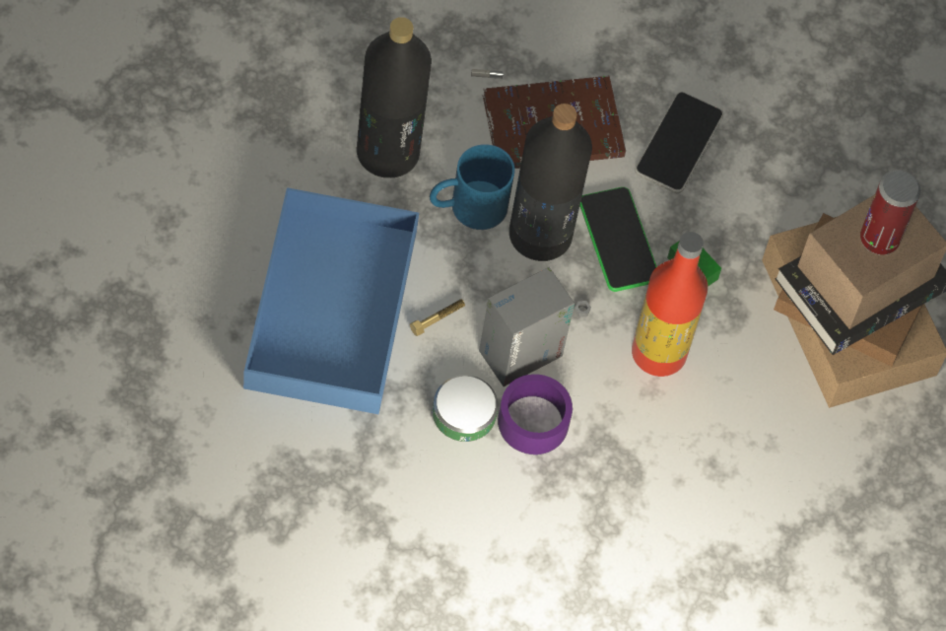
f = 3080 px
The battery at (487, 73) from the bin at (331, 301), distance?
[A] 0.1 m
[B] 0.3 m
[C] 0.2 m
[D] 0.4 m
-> [D]
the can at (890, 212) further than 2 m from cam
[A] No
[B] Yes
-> [B]
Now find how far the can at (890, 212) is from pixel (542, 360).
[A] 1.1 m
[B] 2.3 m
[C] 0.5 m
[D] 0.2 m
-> [C]
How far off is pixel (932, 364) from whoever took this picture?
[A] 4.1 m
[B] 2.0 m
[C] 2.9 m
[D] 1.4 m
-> [A]
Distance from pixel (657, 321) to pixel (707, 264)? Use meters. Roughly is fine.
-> 0.2 m
